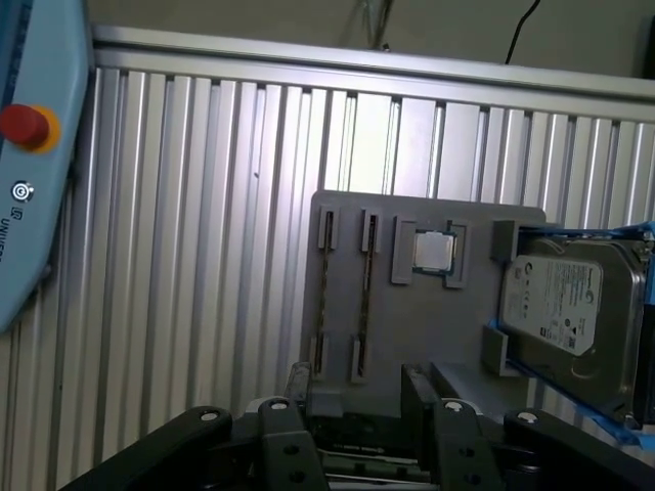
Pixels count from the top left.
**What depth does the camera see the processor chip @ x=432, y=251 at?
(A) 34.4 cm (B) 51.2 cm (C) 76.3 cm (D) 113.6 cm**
A

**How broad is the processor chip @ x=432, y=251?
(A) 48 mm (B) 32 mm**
B

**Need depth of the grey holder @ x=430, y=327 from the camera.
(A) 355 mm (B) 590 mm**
A

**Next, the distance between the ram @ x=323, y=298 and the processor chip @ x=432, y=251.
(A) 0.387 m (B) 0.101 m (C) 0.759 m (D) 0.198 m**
B

